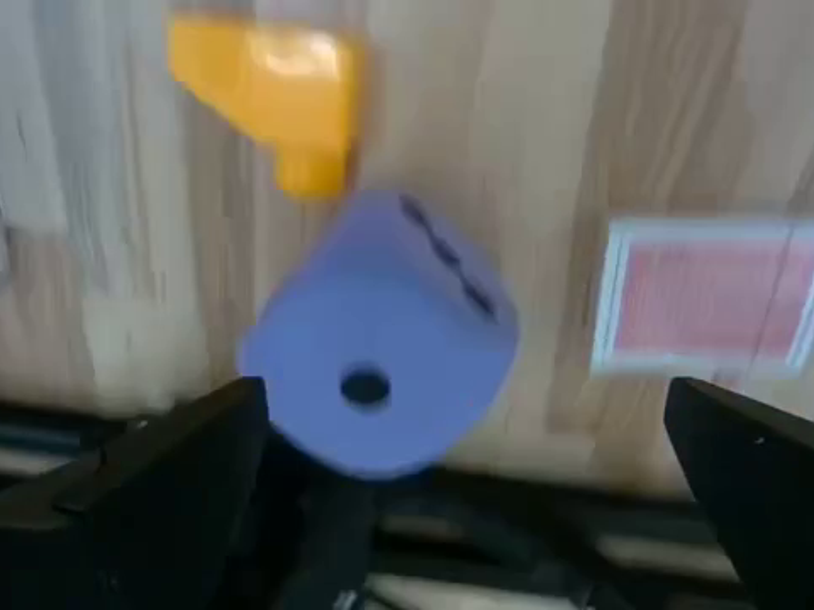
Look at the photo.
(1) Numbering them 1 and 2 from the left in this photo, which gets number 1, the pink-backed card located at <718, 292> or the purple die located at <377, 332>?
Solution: The purple die
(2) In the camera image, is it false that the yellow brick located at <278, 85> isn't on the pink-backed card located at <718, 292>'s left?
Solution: Yes
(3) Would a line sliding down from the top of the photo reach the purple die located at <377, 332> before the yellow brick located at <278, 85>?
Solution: No
